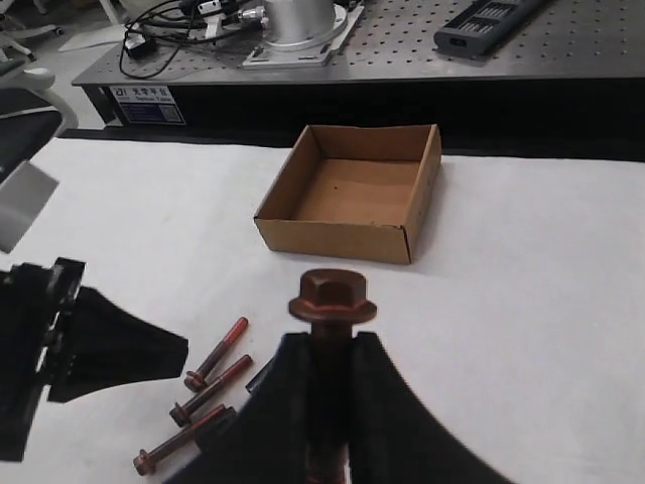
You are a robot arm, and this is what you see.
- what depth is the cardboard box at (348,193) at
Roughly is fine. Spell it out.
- five hundred twenty-one millimetres
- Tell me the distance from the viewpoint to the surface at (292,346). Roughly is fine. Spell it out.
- one hundred two millimetres
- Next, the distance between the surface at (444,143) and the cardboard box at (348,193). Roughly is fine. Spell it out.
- one hundred thirty-five millimetres
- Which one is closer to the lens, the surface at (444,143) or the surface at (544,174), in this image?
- the surface at (544,174)
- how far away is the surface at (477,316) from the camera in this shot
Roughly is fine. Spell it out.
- three hundred ninety-one millimetres
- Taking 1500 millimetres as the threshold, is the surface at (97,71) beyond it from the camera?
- nope
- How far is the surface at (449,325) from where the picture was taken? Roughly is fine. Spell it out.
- three hundred ninety-one millimetres
